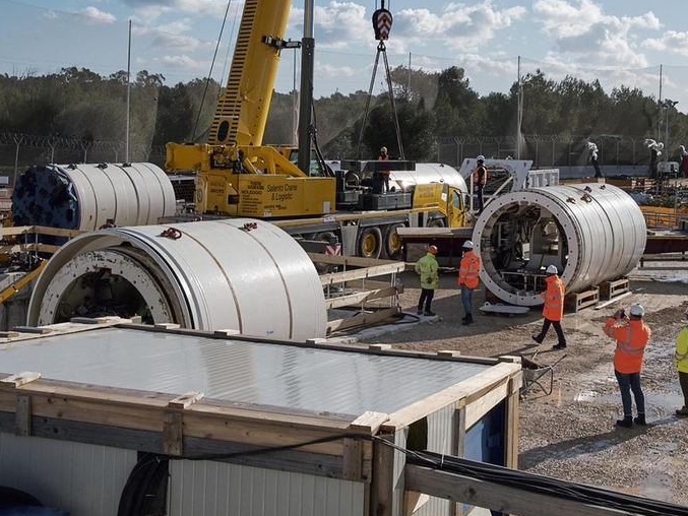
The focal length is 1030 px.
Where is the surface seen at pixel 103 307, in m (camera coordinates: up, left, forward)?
(-0.58, 2.84, 12.39)

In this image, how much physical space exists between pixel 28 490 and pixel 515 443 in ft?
10.2

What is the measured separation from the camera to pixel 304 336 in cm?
1204

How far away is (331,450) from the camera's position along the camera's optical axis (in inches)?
202

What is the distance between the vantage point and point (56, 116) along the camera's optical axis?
182ft

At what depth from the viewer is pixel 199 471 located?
5.54 meters

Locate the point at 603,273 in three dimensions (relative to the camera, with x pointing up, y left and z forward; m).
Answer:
(-0.31, -5.10, 19.91)

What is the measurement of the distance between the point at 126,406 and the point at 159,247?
5.61m

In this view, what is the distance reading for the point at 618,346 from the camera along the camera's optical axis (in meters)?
12.2

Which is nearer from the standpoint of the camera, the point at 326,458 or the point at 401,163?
the point at 326,458

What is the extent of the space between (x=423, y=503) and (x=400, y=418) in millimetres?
585

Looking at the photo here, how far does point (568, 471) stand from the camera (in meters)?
10.4

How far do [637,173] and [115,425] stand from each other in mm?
65264

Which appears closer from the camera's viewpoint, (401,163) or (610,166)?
(401,163)

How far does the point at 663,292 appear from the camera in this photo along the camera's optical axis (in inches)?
894

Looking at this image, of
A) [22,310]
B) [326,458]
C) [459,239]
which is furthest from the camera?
[459,239]

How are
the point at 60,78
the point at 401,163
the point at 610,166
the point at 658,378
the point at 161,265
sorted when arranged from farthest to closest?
1. the point at 610,166
2. the point at 60,78
3. the point at 401,163
4. the point at 658,378
5. the point at 161,265

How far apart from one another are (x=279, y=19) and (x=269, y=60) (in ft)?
3.07

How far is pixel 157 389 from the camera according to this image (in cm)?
604

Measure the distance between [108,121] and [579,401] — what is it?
43911 mm

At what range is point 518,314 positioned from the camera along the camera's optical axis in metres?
19.3

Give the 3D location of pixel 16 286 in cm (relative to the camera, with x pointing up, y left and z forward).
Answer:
(-43, 486, 1571)
